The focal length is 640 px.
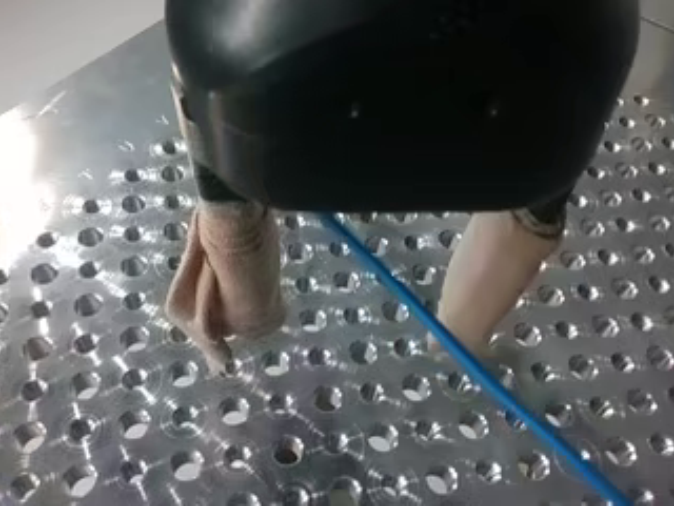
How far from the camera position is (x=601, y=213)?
0.254 meters

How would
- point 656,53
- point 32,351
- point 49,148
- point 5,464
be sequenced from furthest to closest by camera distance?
point 656,53 > point 49,148 > point 32,351 > point 5,464

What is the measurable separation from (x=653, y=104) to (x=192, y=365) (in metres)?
0.240

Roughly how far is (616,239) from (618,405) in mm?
71

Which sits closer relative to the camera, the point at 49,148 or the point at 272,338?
the point at 272,338

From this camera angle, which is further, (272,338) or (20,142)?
(20,142)

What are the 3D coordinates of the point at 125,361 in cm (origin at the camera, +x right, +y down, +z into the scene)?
(-6.5, 3.3, 19.6)

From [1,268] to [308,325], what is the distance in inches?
4.08

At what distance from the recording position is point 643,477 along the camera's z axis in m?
0.189

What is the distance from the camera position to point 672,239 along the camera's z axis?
0.819 feet

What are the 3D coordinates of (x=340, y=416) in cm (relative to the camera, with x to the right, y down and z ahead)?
(0.1, 4.9, 19.1)

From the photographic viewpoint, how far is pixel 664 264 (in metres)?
0.242

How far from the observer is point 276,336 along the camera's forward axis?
20.6cm

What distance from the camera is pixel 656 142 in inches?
11.19

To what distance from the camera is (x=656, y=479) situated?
0.620ft

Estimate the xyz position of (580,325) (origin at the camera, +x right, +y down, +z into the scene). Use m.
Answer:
(0.083, 0.025, 0.221)

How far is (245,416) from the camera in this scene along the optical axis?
18.8cm

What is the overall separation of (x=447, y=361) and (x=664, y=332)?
0.260 feet

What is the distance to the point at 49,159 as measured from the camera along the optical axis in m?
0.244

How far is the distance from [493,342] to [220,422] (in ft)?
0.304

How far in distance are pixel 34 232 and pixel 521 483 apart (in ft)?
0.585

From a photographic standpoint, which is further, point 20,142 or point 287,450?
point 20,142

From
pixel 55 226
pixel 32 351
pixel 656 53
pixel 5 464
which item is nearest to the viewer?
pixel 5 464
